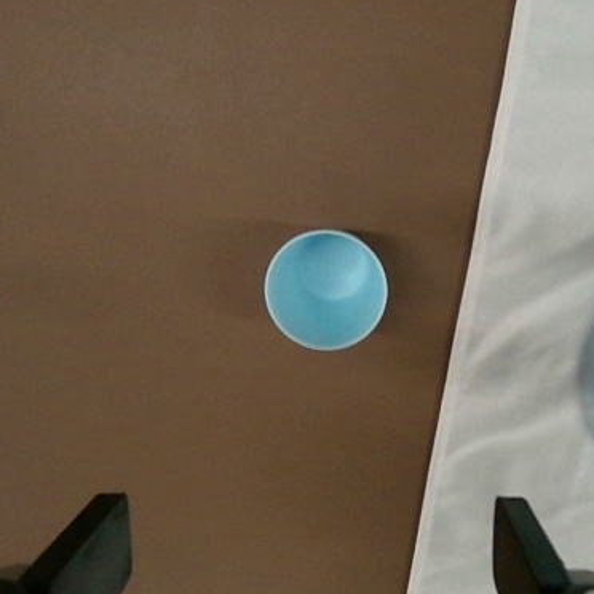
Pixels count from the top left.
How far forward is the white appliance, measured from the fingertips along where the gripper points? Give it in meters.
I don't see a white appliance.
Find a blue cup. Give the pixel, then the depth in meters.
(326, 291), 0.469 m
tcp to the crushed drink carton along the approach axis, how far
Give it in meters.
The camera can't see the crushed drink carton from here.
